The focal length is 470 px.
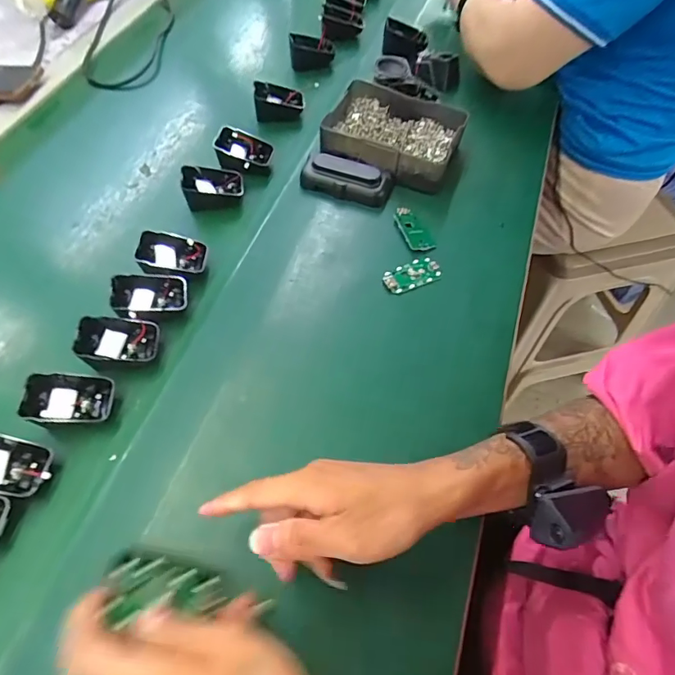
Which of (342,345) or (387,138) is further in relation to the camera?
(387,138)

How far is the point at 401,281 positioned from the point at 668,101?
0.520m

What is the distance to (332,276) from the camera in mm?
504

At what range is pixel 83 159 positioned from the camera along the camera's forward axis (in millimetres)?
834

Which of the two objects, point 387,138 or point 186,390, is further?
point 387,138

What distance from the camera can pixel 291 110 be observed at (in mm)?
657

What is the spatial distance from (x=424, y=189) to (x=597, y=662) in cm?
50.3

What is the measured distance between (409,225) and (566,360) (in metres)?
0.747

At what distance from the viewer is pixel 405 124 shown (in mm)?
628

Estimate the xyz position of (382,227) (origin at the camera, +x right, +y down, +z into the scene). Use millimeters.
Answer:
(53, -128, 550)

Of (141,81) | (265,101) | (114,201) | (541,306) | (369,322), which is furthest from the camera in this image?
(541,306)

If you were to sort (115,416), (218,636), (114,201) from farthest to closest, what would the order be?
(114,201), (115,416), (218,636)

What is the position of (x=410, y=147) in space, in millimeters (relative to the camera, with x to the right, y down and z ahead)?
(94, -242, 603)

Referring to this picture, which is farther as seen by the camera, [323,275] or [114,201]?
[114,201]

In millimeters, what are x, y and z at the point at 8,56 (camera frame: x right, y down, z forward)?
(-557, -477, 799)

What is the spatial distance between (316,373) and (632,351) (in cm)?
27.8

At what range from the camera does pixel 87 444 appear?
1.363 feet

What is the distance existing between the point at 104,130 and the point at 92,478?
669 mm

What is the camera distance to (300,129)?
2.185ft

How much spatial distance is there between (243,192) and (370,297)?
0.691ft

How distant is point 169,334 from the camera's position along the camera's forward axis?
47.0 cm

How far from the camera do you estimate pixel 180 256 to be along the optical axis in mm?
520

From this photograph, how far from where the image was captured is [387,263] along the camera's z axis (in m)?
0.519
